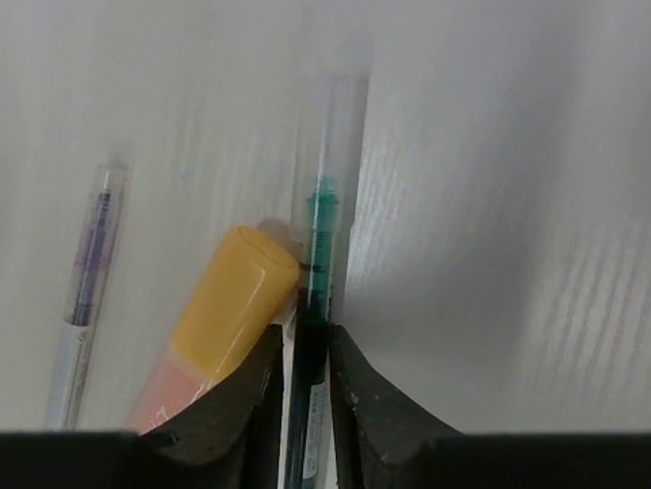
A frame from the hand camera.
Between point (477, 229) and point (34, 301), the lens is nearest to point (477, 229).
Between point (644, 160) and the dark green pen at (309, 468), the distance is 4.5 inches.
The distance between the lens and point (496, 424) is 5.5 inches.
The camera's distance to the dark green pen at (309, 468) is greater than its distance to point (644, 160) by 1.0 inches.
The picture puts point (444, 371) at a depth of 5.6 inches.
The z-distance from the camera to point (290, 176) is 5.8 inches.
